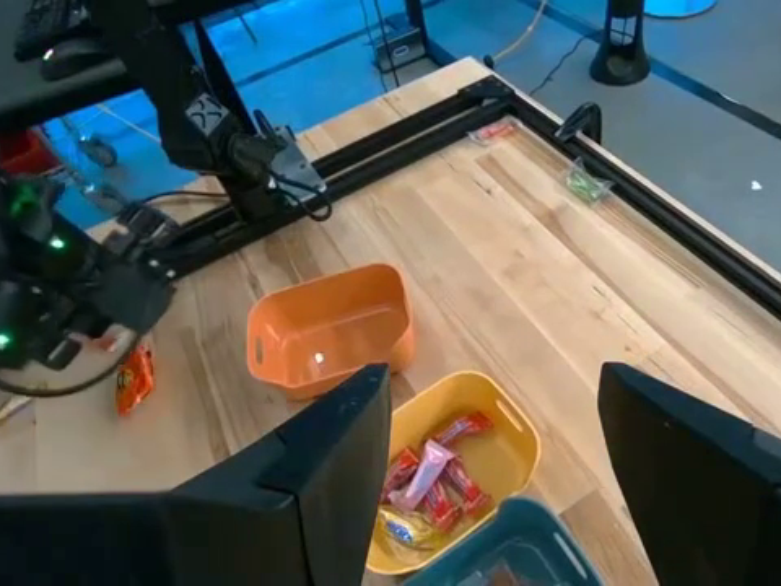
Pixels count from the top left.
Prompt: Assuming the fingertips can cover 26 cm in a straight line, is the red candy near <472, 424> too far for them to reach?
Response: yep

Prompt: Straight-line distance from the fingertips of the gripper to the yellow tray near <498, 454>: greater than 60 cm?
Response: nope

